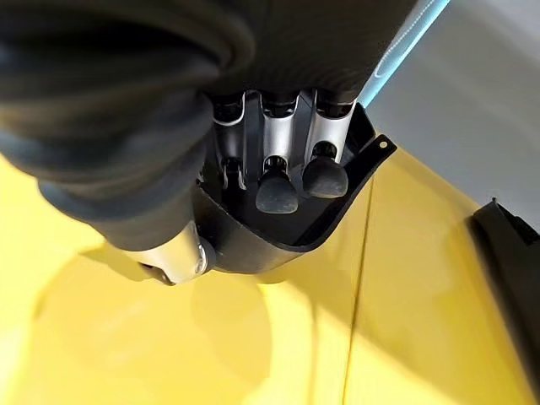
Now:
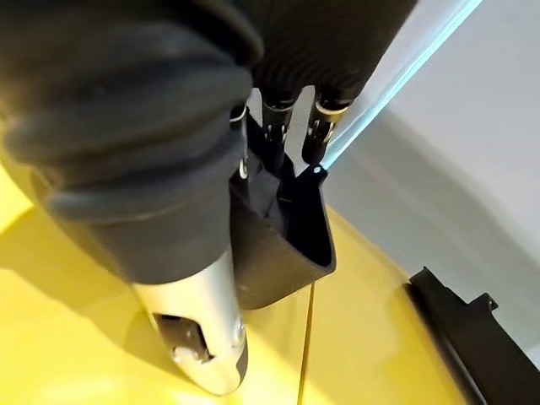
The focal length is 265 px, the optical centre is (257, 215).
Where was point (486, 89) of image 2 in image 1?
out of view
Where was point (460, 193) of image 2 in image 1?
out of view
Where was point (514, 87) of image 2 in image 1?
out of view
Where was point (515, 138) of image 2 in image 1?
out of view
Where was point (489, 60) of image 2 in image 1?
out of view
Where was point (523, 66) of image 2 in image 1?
out of view
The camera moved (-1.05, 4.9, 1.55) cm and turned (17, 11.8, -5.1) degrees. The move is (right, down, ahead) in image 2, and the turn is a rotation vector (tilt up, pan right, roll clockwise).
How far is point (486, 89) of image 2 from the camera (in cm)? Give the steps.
Same point in image 1: out of view, so can't triangulate
Depth by eye ≈ 56.8 cm
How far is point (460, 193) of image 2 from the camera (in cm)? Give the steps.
Same point in image 1: out of view, so can't triangulate
Depth by eye ≈ 62.7 cm
